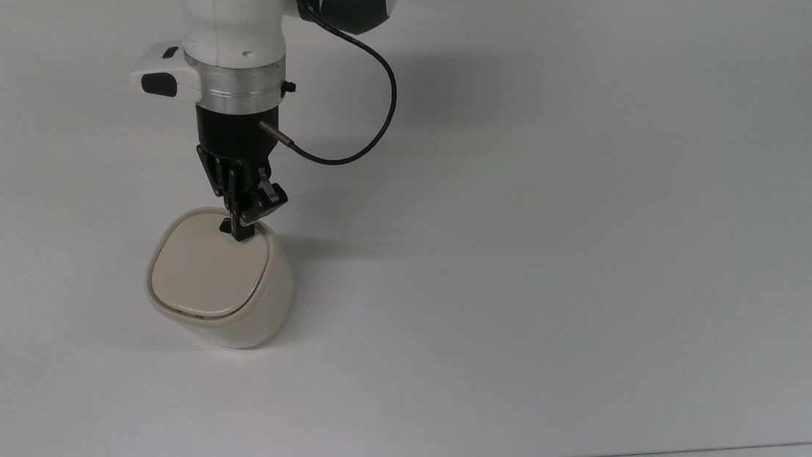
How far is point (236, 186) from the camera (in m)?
0.66
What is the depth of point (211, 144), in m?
0.62
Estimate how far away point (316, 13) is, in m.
0.62
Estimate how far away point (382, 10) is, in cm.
62.8
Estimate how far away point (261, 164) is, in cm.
64.5
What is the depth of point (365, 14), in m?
0.62
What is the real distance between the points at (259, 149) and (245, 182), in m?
0.04
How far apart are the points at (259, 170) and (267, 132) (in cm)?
4.3
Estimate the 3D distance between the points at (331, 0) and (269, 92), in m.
0.10
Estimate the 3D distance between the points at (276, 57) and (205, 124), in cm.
9.7
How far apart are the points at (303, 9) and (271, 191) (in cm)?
18.0
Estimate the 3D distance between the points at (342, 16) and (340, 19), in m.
0.005
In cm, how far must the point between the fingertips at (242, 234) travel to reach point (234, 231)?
1.8
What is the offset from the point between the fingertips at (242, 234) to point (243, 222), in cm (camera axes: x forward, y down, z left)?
-3.0, -1.5, -1.2
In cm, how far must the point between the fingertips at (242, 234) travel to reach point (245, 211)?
5.4
